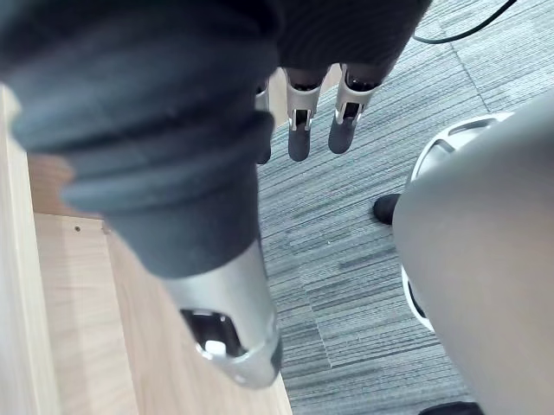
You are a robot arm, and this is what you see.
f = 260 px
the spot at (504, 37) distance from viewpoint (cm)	53.2
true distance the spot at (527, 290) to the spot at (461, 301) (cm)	2.2
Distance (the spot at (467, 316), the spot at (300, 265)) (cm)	51.2
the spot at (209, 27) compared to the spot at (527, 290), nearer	spot at (209, 27)
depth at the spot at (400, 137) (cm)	57.2
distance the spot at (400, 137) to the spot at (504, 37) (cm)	29.0
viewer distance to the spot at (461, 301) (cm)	10.3
